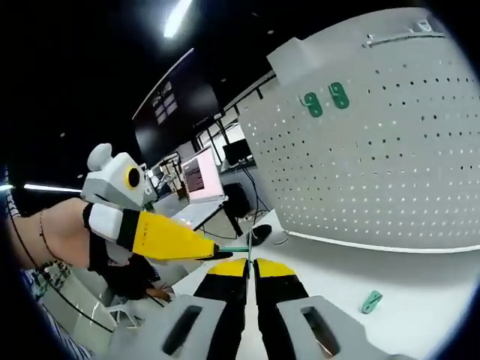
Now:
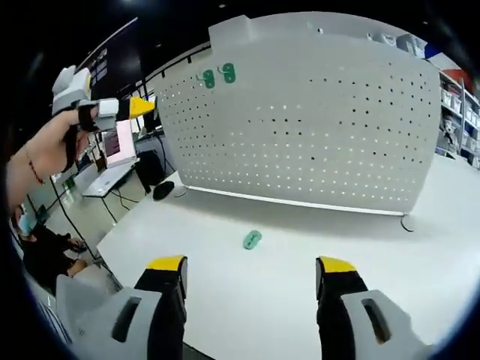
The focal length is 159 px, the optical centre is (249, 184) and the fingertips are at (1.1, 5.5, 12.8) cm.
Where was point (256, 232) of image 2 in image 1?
[376, 292]
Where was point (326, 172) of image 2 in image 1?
[437, 212]
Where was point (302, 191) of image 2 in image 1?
[411, 237]
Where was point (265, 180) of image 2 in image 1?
[374, 227]
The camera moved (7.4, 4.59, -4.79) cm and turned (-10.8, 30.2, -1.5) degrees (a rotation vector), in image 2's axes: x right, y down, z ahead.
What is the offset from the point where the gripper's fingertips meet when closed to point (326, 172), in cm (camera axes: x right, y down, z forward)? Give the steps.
In image 1: (437, 212)
Lens distortion: too large to triangulate
Depth by eye ≈ 30.1 cm
Right of the camera ≈ 15.9 cm
Down from the camera ≈ -2.6 cm
Offset = (right, down, depth) - fingertips = (15.9, -2.6, 30.1) - (1.1, 5.5, 12.8) = (14.8, -8.1, 17.3) cm
Between the fingers? no
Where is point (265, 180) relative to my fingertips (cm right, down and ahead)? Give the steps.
In image 1: (374, 227)
Lens distortion: too large to triangulate
Depth by eye ≈ 37.9 cm
Right of the camera = (x - centre x) * depth / focal length = (265 - 249) * 37.9 / 159 = 3.8 cm
Down from the camera = (y - centre y) * depth / focal length = (180 - 184) * 37.9 / 159 = -1.0 cm
Offset = (right, down, depth) - fingertips = (3.8, -1.0, 37.9) - (1.1, 5.5, 12.8) = (2.7, -6.5, 25.1) cm
Between the fingers? no
